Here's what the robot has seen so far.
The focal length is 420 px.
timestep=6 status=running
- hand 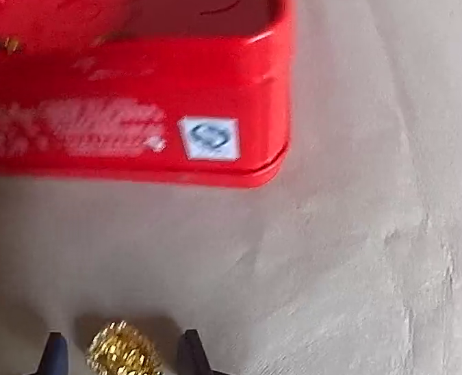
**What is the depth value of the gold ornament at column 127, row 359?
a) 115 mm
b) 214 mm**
a) 115 mm

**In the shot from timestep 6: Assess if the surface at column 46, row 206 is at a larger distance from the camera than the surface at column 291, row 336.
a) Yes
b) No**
a) Yes

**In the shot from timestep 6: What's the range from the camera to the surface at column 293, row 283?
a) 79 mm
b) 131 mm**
b) 131 mm

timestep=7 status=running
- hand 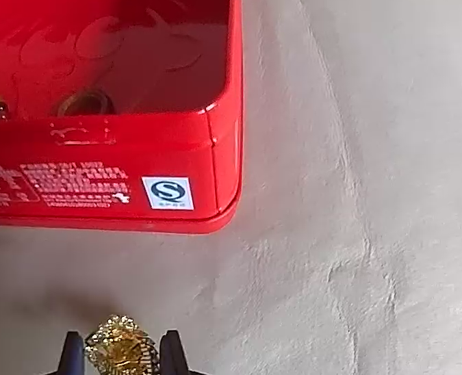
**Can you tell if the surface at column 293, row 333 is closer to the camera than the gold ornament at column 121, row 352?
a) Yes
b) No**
b) No

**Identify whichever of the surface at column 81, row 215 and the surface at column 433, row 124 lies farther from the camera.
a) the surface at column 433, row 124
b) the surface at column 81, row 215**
a) the surface at column 433, row 124

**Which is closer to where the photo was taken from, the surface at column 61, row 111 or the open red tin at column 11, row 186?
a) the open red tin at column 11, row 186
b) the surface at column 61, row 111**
a) the open red tin at column 11, row 186

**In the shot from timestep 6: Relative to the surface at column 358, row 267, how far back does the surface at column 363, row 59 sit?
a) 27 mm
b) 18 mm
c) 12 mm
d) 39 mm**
d) 39 mm

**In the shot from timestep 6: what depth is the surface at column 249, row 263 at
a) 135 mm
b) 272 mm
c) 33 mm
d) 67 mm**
a) 135 mm

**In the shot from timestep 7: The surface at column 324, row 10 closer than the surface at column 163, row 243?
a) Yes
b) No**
b) No

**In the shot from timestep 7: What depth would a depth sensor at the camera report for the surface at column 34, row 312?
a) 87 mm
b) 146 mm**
b) 146 mm

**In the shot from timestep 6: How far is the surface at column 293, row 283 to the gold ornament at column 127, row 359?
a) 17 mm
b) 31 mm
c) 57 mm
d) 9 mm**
c) 57 mm

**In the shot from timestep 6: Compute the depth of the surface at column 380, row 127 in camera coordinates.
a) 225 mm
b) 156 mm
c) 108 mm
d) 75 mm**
b) 156 mm

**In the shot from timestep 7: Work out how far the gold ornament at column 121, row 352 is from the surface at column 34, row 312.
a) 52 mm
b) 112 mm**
a) 52 mm

